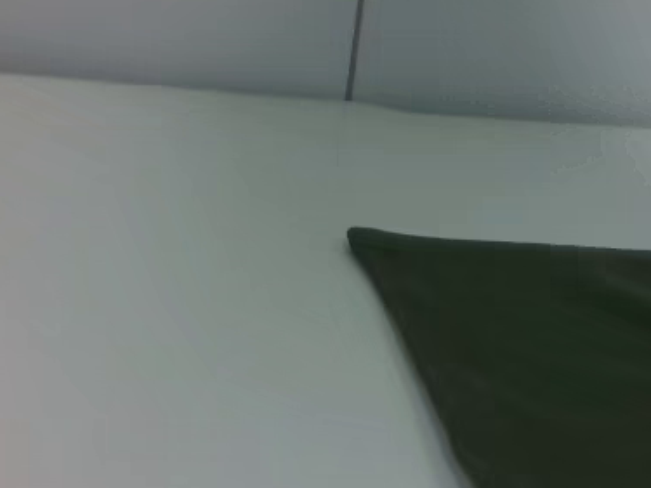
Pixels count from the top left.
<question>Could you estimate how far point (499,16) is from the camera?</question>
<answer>93.1 cm.</answer>
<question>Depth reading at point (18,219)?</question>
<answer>59.6 cm.</answer>
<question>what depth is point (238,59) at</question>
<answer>90.7 cm.</answer>
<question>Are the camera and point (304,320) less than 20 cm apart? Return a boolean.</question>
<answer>False</answer>
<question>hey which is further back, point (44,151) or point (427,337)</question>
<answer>Point (44,151).</answer>
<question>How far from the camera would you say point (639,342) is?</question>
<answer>54.0 cm.</answer>
